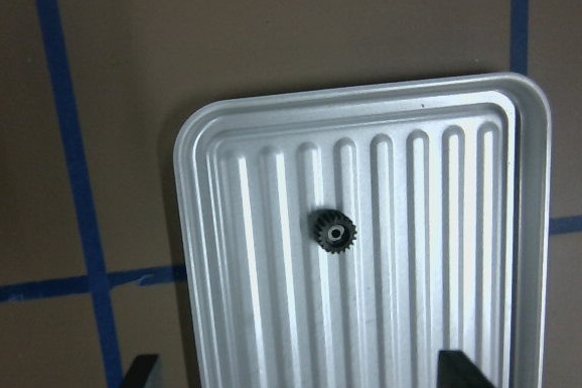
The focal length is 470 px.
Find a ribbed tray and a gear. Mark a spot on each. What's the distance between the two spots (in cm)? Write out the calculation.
Ribbed tray: at (194, 155), depth ≈ 24.1 cm
Gear: at (332, 232), depth ≈ 25.1 cm
Gap across the image ≈ 8.3 cm
Depth gap = 25.1 - 24.1 = 1.0 cm
Total distance = √(gap across the image² + depth gap²) = √(8.3² + 1.0²) = 8.4 cm
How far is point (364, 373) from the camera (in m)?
0.278
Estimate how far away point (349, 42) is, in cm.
23.9
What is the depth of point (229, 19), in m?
0.231
